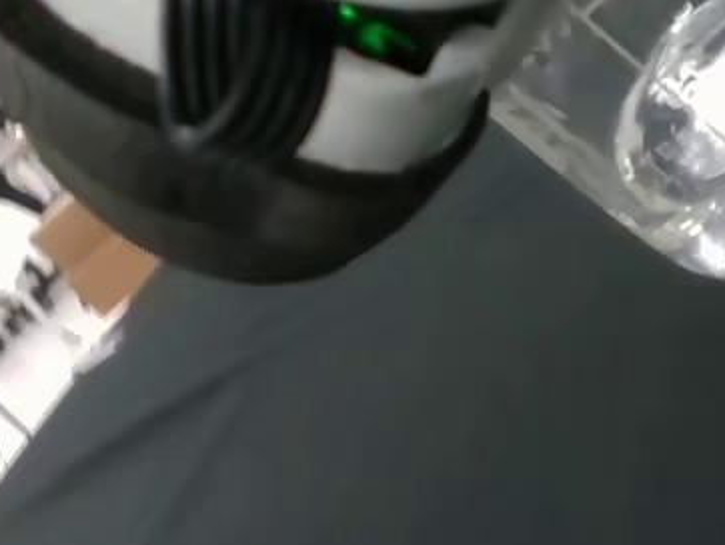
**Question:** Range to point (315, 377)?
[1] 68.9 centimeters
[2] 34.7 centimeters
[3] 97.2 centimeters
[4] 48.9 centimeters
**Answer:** 4

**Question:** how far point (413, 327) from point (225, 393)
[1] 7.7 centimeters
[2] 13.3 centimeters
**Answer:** 2

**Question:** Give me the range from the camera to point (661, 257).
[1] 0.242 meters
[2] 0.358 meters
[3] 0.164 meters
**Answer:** 2

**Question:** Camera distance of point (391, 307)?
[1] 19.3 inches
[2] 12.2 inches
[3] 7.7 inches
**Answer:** 1

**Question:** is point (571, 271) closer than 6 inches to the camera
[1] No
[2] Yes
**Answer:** 1

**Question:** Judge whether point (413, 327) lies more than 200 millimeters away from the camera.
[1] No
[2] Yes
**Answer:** 2

